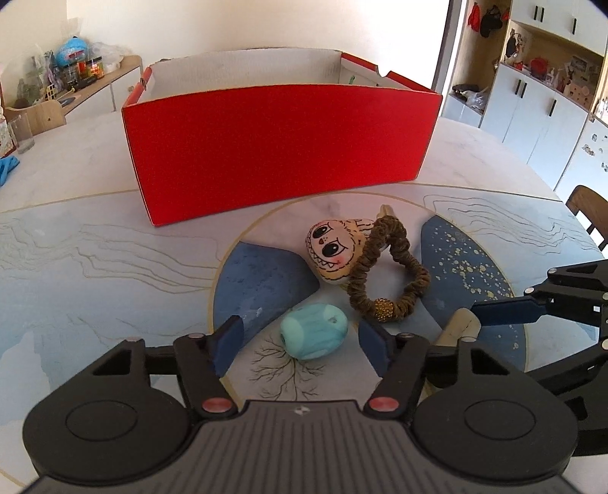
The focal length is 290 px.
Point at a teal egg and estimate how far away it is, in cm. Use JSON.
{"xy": [315, 331], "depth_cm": 14.6}
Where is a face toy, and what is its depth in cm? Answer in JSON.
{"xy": [334, 249], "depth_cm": 18.4}
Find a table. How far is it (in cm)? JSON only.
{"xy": [95, 266], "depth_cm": 18.7}
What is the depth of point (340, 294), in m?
0.191
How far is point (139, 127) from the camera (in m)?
0.153
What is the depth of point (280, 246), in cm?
21.8
